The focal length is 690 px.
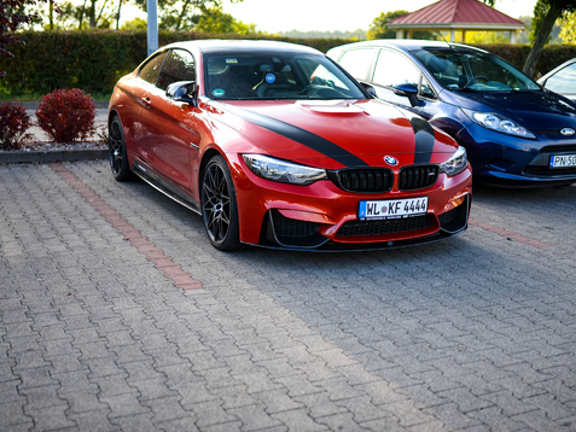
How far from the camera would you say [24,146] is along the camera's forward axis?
10.1 metres

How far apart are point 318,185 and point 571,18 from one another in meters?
51.6

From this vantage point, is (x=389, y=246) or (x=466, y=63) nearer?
(x=389, y=246)

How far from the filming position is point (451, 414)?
3.22m

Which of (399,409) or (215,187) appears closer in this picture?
(399,409)

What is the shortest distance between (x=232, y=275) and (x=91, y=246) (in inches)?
56.1

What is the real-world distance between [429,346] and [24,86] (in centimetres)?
1804

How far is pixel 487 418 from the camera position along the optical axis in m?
3.19

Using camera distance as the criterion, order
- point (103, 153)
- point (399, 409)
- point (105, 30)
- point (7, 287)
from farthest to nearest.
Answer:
point (105, 30) → point (103, 153) → point (7, 287) → point (399, 409)

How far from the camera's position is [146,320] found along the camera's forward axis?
4.30 meters

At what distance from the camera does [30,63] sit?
19.1 meters

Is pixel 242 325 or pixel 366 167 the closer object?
pixel 242 325

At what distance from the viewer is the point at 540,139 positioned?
743 cm

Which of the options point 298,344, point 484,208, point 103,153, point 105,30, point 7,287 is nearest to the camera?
point 298,344

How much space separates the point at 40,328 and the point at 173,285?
102 cm

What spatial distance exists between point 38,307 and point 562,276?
3.75 metres

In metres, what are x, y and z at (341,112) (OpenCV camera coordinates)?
(0.46, -0.89, 5.92)

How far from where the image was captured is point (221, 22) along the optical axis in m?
41.9

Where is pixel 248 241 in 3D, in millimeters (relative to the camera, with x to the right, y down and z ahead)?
(-305, 199, 5326)

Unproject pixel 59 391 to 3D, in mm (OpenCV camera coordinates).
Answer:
(-1109, 854, 3416)

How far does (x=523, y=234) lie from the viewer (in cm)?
637

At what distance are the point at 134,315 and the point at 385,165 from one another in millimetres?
2124

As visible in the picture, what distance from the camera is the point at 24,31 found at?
1940cm
